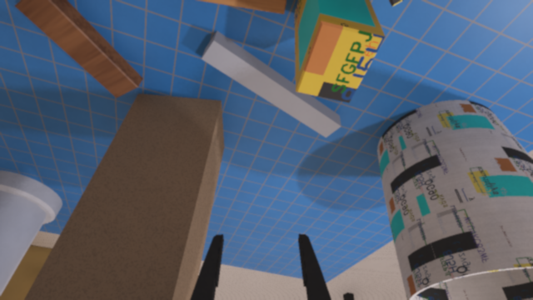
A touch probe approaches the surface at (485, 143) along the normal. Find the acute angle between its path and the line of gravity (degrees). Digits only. 87
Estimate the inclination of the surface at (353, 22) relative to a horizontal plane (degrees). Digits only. 90
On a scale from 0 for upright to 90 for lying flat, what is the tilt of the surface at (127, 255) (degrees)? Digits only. 0
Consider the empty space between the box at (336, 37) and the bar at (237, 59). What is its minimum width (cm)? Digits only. 4
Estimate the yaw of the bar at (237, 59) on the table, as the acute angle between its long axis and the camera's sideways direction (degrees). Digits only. 37
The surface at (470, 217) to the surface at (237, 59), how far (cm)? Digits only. 17
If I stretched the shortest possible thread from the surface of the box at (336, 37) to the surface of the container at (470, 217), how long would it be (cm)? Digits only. 10
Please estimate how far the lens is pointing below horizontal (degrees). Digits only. 42
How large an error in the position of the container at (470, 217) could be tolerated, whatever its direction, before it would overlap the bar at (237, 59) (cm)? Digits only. 4
